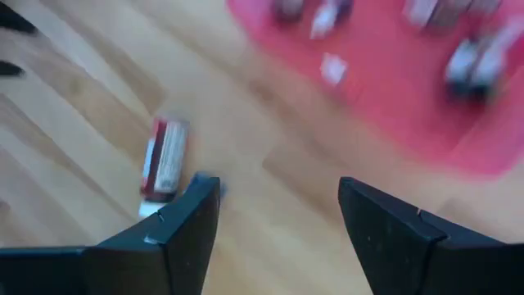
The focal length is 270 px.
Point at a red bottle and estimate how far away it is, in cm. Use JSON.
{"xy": [164, 160], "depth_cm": 25.6}
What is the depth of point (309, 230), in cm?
25.9
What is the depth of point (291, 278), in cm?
25.6
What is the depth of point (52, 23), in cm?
33.1
